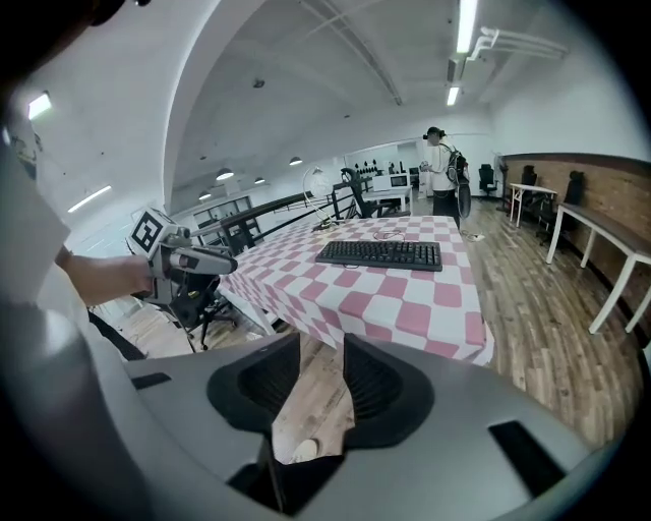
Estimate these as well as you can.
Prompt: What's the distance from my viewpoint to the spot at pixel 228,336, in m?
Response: Roughly 1.359m

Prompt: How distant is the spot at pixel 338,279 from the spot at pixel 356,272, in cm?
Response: Roughly 6.4cm

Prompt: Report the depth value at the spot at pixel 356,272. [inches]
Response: Roughly 19.5in

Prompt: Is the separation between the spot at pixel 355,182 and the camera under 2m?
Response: Yes

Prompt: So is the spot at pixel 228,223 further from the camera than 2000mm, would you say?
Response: No

